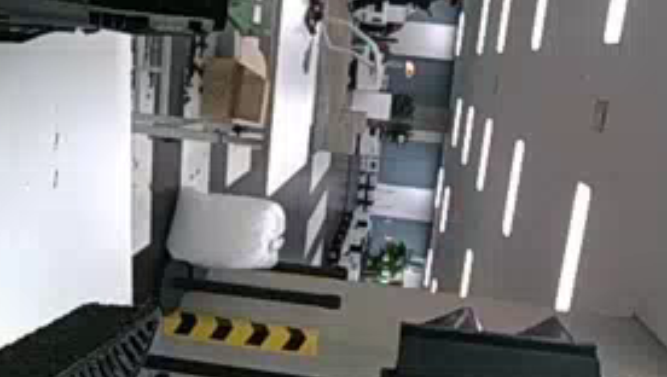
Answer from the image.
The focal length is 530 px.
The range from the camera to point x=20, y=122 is 45.0 cm.
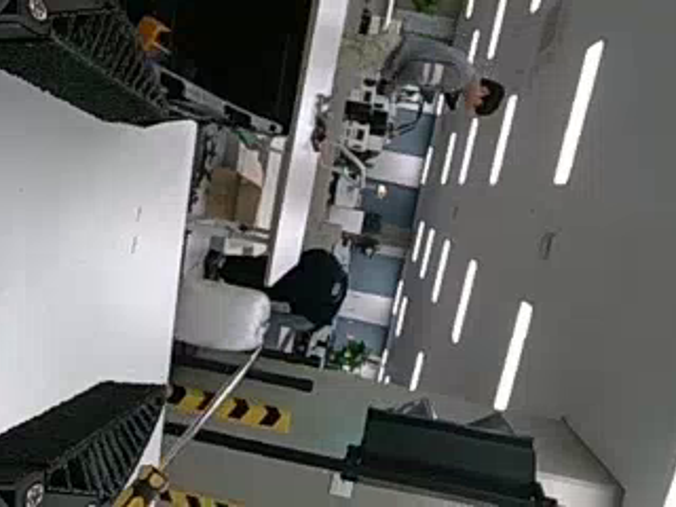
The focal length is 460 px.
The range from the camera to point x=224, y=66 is 50.0 cm.
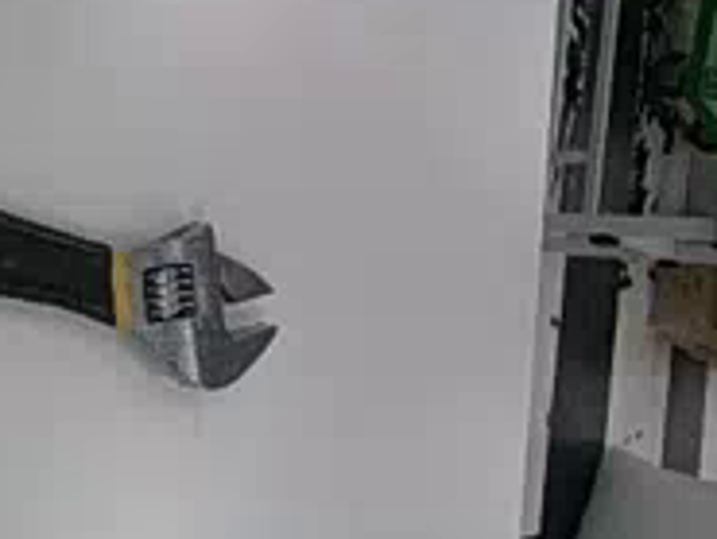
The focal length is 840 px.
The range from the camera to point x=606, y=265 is 221.0 cm.
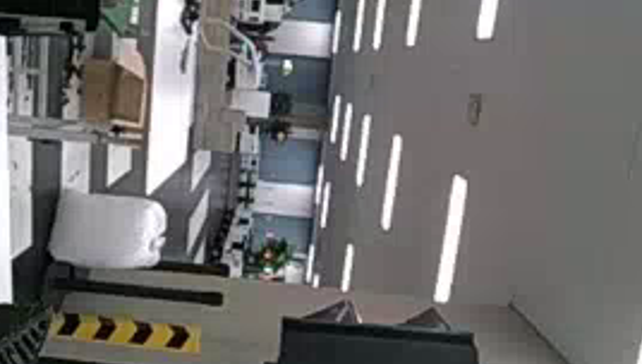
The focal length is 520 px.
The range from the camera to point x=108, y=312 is 268.2 cm.
